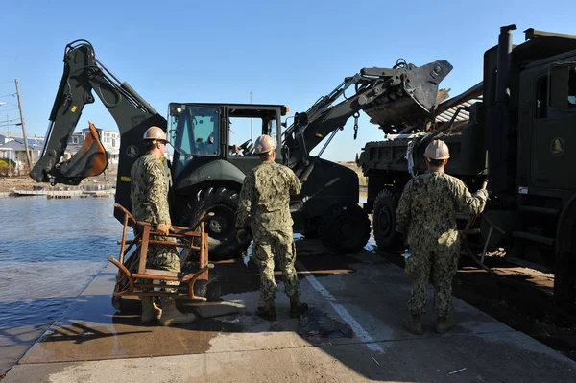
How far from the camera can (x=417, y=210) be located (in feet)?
14.0

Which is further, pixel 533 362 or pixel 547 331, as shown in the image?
pixel 547 331

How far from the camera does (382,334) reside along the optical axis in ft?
13.9

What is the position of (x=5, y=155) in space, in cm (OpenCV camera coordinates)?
(-3172, -399, 4759)

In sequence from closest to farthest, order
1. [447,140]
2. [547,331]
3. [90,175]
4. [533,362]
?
[533,362], [547,331], [447,140], [90,175]

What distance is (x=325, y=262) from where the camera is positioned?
292 inches

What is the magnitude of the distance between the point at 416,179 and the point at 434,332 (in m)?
1.57

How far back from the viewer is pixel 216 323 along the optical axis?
4.60 metres

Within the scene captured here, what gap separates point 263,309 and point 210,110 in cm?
403

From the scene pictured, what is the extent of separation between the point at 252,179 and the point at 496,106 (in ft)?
11.1

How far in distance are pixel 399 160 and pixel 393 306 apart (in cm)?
349

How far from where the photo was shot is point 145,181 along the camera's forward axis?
4.50 m

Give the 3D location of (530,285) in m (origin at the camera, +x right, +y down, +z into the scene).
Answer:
(3.48, 1.35, 6.10)

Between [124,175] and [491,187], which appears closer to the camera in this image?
[491,187]

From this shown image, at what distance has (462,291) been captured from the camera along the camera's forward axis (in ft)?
19.0

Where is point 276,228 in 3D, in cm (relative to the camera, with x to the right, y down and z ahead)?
(-12, 41, 465)

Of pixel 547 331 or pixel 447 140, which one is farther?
pixel 447 140

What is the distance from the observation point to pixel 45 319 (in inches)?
186

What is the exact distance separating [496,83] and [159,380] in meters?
5.25

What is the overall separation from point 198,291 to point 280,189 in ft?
6.69

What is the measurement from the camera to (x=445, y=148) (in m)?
4.22

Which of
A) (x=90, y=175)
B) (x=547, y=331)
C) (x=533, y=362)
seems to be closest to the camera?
(x=533, y=362)

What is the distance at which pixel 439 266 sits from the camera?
421 cm
